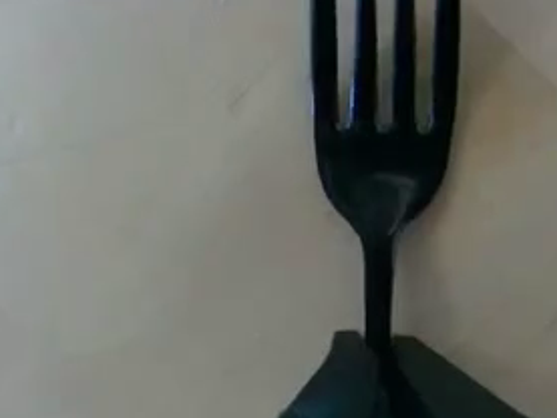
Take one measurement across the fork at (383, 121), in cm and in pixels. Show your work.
Real size ≈ 2.0 cm
Endpoints: (314, 121), (453, 121)
Apparent size = 453 − 314 = 139 px
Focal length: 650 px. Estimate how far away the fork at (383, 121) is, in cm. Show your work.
Distance = focal length × real size ÷ apparent size = 650 × 2.0 ÷ 139 = 9.4 cm
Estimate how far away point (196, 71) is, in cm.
10.0
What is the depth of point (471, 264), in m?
0.10
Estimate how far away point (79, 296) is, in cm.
11.0
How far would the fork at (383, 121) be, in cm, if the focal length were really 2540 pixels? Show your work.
Distance = focal length × real size ÷ apparent size = 2540 × 2.0 ÷ 139 = 36.5 cm
